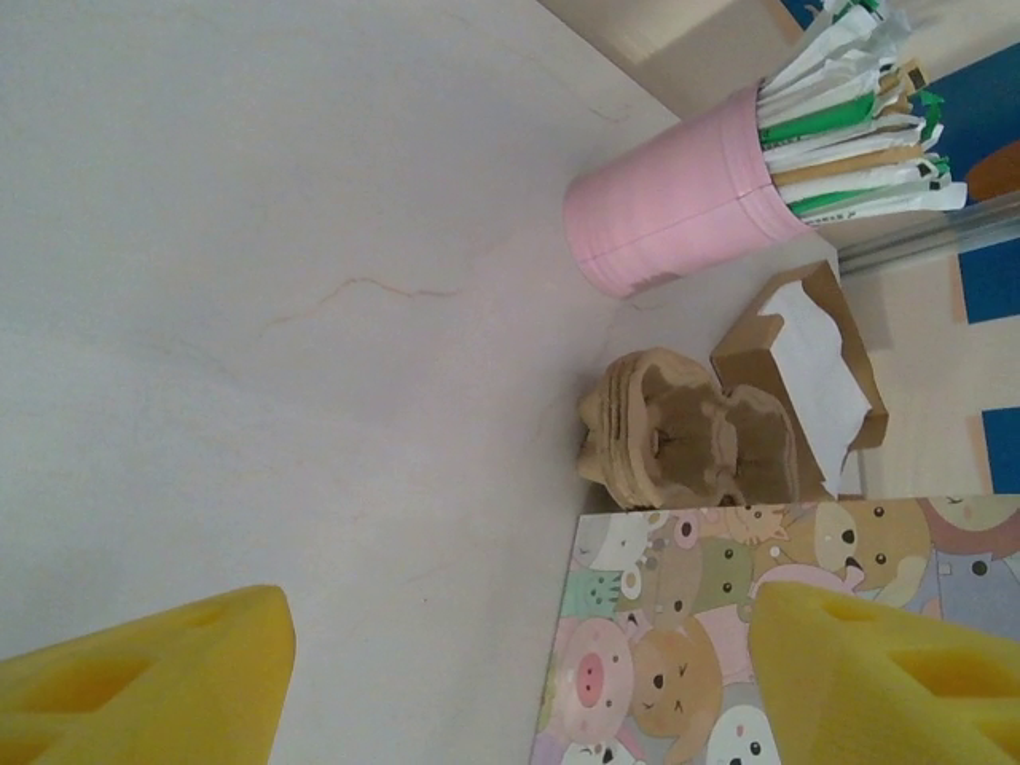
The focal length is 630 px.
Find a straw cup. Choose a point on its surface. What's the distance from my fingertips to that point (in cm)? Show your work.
Where the fingertips would meet: at (521, 615), depth ≈ 9.4 cm
Straw cup: at (686, 207), depth ≈ 40.5 cm
Ahead = object depth - fingertip depth = 40.5 - 9.4 = 31.1 cm
Right of the fingertips ≈ 11.2 cm
Down from the fingertips ≈ -14.7 cm
Total distance = √(ahead² + right² + down²) = √(31.1² + 11.2² + (-14.7)²) = 36.2 cm
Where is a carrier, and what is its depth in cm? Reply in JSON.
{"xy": [678, 431], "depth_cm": 43.7}
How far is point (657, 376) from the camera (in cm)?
42.7
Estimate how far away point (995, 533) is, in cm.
24.7
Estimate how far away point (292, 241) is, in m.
0.325
